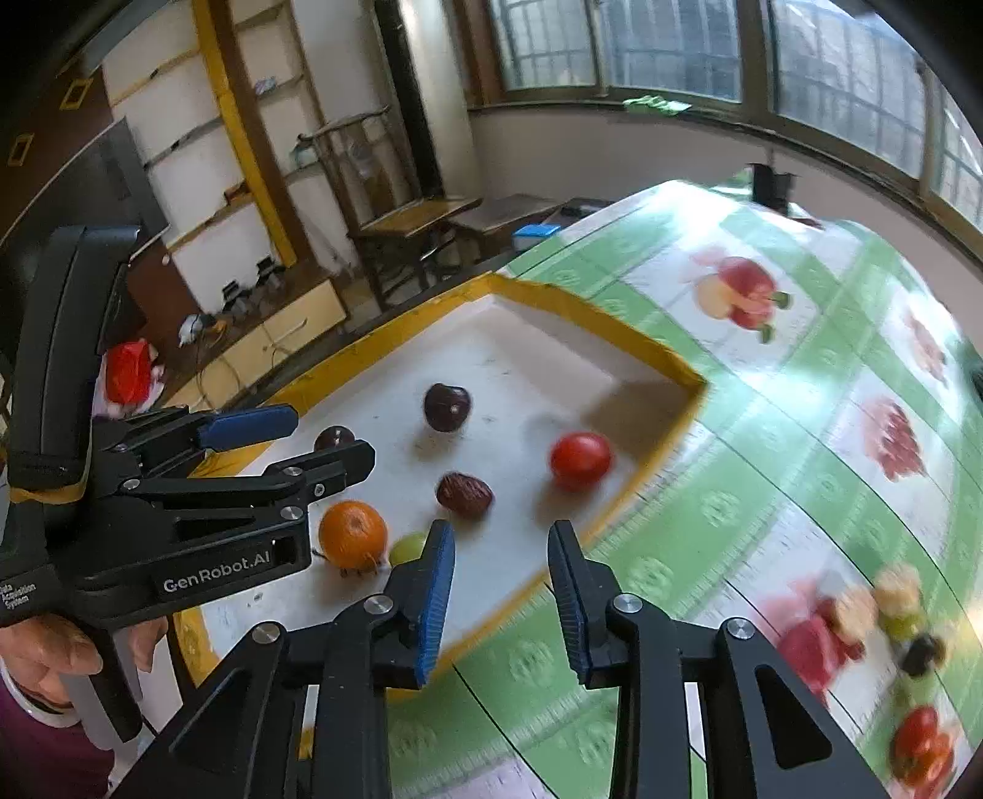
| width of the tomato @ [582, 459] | 3.1 centimetres |
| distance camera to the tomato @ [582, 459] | 17.9 centimetres |
